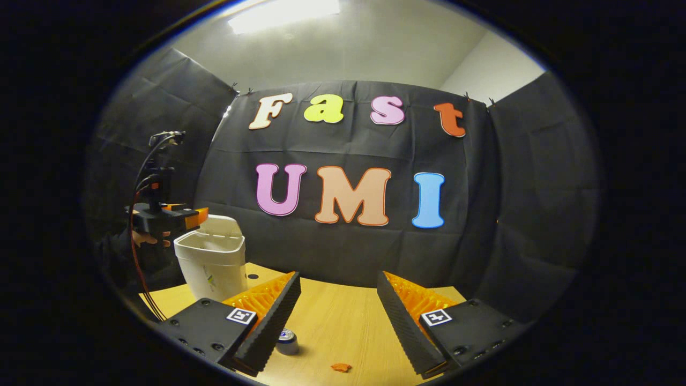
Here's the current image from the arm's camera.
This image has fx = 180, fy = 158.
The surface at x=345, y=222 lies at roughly 85.1 cm from the camera.
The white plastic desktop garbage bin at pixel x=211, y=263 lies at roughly 34.8 cm from the camera.
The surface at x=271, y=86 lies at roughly 111.8 cm from the camera.
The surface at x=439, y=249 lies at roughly 77.1 cm from the camera.
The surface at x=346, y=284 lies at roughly 84.4 cm from the camera.
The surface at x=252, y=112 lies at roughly 101.3 cm from the camera.
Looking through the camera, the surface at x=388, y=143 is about 83.5 cm away.
